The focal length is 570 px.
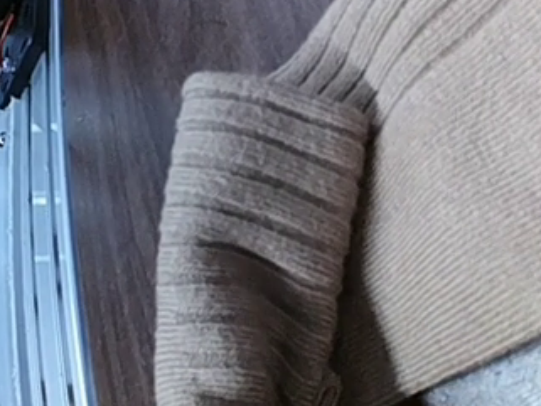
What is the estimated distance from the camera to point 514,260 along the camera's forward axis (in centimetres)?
7.2

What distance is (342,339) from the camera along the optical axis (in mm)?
94

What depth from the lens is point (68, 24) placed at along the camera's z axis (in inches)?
10.35

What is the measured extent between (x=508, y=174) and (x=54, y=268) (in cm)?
19.3

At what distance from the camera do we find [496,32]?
78mm

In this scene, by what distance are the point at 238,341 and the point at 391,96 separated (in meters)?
0.05

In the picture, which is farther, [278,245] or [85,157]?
[85,157]

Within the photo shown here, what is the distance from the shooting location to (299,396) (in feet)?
0.29

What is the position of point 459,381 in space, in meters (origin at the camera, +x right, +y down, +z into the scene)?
(0.028, 0.027, 0.080)

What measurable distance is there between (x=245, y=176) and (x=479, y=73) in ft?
0.13

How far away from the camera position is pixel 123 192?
0.18 metres

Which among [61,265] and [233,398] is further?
[61,265]

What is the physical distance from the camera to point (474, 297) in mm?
77

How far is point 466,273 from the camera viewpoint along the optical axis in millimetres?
78

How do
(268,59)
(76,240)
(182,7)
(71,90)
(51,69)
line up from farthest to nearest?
(51,69)
(71,90)
(76,240)
(182,7)
(268,59)

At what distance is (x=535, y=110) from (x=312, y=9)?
0.204 ft

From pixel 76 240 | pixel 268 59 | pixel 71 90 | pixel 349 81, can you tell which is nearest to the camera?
pixel 349 81

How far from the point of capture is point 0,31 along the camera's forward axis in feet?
1.14

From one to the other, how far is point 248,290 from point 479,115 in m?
0.04

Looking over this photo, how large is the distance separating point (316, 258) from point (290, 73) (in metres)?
0.04

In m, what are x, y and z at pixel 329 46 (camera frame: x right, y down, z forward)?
(0.011, -0.029, 0.105)

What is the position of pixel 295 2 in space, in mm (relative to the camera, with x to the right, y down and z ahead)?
(6, -45, 124)

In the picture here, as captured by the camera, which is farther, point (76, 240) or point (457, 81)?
point (76, 240)
